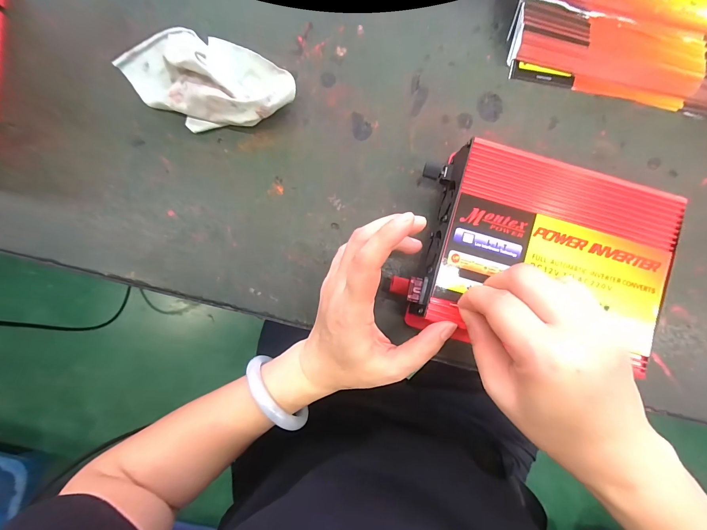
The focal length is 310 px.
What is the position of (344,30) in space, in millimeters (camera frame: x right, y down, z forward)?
(-9, -224, 300)

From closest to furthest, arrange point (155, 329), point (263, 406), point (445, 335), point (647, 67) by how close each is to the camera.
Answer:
point (445, 335) < point (263, 406) < point (647, 67) < point (155, 329)

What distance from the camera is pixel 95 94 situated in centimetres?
29.0

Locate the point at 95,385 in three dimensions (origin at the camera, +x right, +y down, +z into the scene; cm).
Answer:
(-76.7, 36.0, 93.7)

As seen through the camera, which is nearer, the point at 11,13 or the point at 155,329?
the point at 11,13

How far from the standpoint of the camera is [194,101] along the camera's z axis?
0.28 meters

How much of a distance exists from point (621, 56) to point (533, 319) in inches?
11.05

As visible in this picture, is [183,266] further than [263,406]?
Yes

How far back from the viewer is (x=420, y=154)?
30.3 centimetres

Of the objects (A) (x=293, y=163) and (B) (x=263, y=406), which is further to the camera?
(A) (x=293, y=163)

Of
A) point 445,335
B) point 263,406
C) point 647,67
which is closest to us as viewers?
point 445,335

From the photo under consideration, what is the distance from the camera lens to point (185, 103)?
0.28 meters

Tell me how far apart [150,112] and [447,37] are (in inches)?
11.38

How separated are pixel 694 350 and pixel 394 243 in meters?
0.33

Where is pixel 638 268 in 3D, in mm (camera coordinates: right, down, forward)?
(213, 3, 236)

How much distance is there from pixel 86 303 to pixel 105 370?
233 mm

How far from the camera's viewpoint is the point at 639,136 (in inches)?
11.97

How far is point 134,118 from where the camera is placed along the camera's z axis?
0.29m

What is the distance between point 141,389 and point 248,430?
921 mm

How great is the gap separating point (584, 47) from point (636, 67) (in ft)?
0.17

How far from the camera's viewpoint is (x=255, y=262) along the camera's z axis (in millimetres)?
297

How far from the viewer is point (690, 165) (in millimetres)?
304

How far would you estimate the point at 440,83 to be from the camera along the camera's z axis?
30.2 cm
